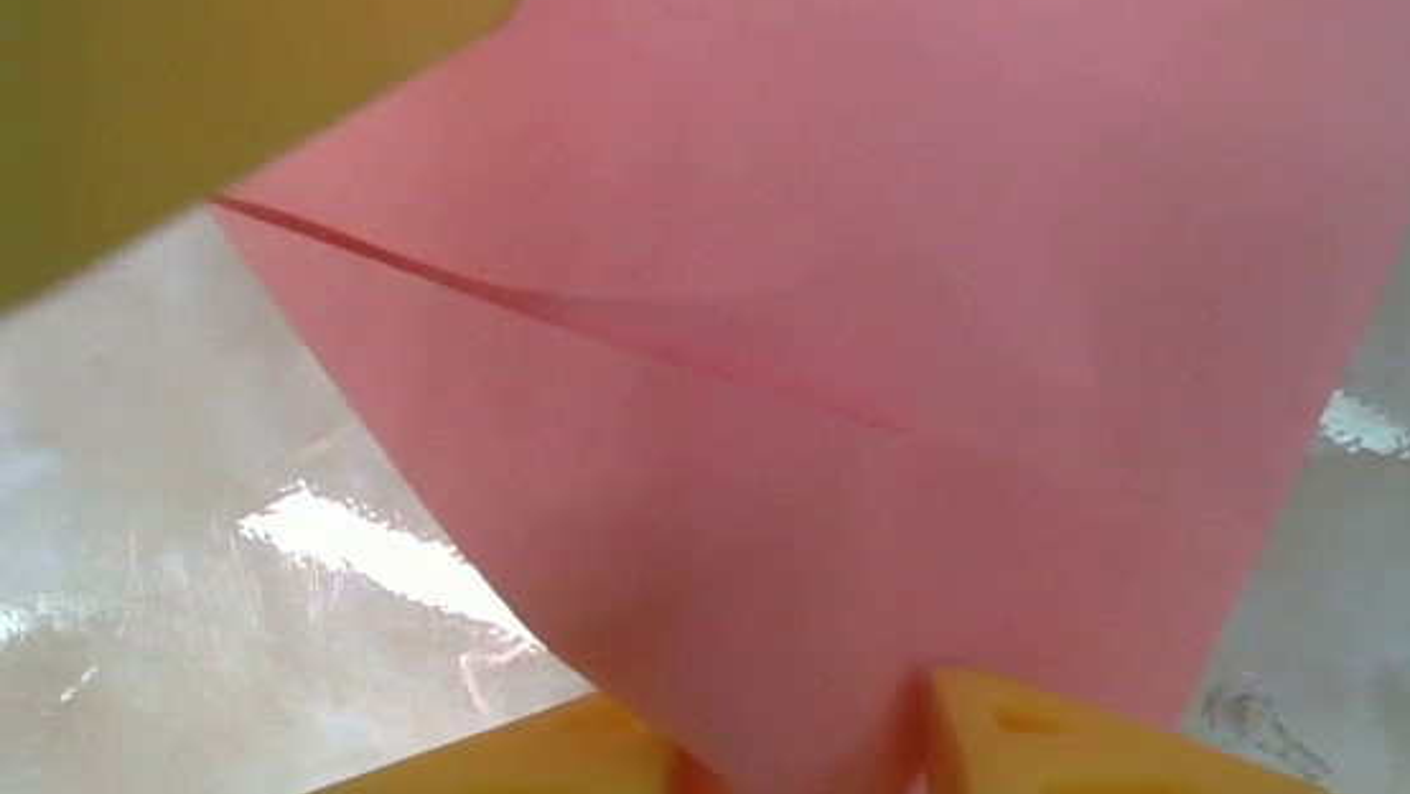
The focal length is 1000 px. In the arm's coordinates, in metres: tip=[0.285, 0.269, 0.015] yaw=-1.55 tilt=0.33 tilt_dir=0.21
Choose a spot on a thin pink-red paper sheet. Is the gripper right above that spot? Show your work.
Thin pink-red paper sheet: pixel (861, 299)
Spot straight below the gripper: (822, 714)
Offset right in the image ~ 0.004 m
Offset up in the image ~ 0.039 m
Image right, in the arm's axes = (cos(yaw), sin(yaw)) = (cos(-1.55), sin(-1.55)) = (0.021, -1.000)
Image up, in the arm's axes = (-sin(yaw), cos(yaw)) = (1.000, 0.021)
Move = offset right * image right + offset up * image up = 0.004 * (0.021, -1.000) + 0.039 * (1.000, 0.021) = (0.039, -0.003) m
Target = tip + move = (0.285, 0.269) + (0.039, -0.003) = (0.324, 0.266) m
Length of the move = sqrt(0.039**2 + (-0.003)**2) = 0.039 m
Lined up (within 0.02 m)? 0.039 >= 0.02, so no
